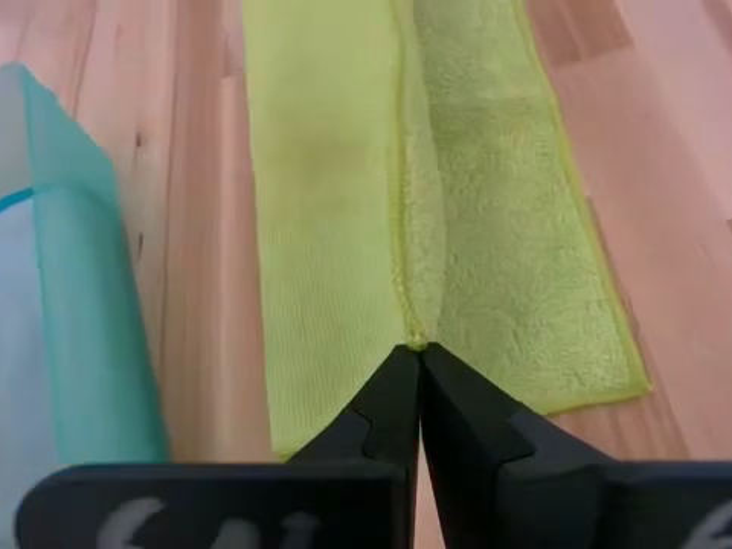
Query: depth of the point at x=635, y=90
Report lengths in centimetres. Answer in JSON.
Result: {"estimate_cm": 22.5}
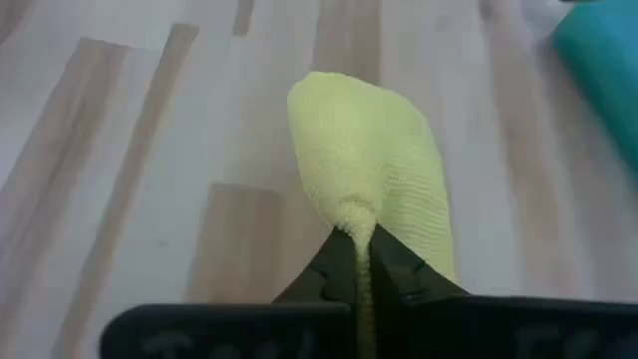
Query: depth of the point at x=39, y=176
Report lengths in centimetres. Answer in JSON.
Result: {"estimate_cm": 14.7}
